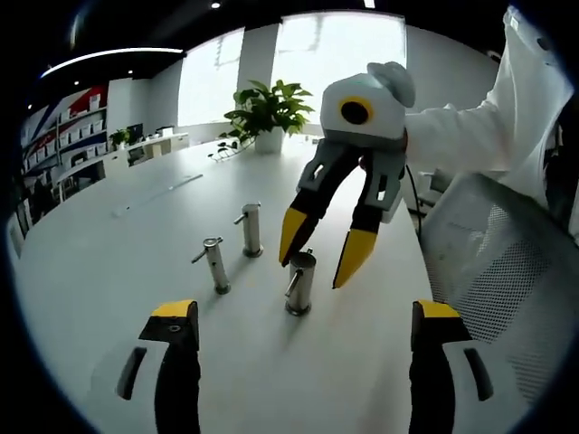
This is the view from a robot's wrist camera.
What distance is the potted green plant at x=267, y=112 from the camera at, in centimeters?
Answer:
72.1 centimeters, roughly.
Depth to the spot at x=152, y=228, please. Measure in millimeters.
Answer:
Its depth is about 259 millimeters.
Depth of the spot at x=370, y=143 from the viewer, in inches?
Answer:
I'd estimate 6.2 inches.
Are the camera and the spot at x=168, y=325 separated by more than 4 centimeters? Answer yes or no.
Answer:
Yes.
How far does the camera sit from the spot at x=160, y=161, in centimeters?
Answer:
Around 69.9 centimeters.
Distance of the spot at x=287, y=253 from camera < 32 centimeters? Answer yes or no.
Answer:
Yes.
